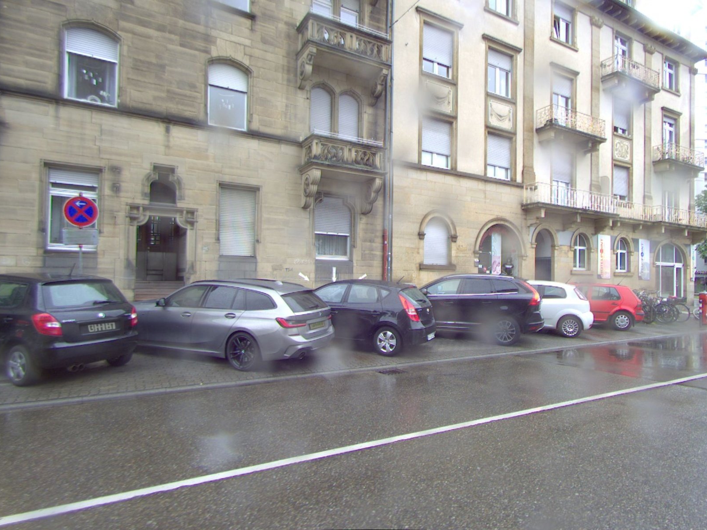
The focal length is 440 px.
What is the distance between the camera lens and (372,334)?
9036 millimetres

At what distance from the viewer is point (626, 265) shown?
77.1 ft

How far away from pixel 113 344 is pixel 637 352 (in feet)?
46.9

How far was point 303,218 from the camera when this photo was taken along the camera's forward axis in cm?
1454

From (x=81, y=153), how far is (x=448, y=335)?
1057 centimetres

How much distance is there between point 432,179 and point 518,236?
526 cm

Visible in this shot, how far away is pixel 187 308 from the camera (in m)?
7.95

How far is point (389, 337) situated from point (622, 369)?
9.24 m

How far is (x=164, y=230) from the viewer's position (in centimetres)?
1525

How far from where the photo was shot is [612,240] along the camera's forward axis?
2283cm

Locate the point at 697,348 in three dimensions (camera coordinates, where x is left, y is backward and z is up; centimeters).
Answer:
(-1232, -1491, -288)

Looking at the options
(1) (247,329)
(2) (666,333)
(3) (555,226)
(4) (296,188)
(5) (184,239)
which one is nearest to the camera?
(1) (247,329)

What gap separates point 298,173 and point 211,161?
273 cm

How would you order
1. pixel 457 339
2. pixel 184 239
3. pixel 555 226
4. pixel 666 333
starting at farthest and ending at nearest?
pixel 555 226
pixel 666 333
pixel 184 239
pixel 457 339

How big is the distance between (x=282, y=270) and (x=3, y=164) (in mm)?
7394

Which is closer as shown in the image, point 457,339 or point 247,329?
point 247,329

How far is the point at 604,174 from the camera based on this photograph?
21970mm

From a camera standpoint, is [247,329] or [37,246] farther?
[37,246]

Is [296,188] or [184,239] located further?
[296,188]

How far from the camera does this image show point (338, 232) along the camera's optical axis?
15.8 metres

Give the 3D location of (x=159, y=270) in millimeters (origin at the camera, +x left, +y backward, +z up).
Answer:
(6574, -15173, -196)

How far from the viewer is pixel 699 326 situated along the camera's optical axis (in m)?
14.7

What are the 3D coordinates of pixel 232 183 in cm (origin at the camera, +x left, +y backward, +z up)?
(370, -1360, 241)
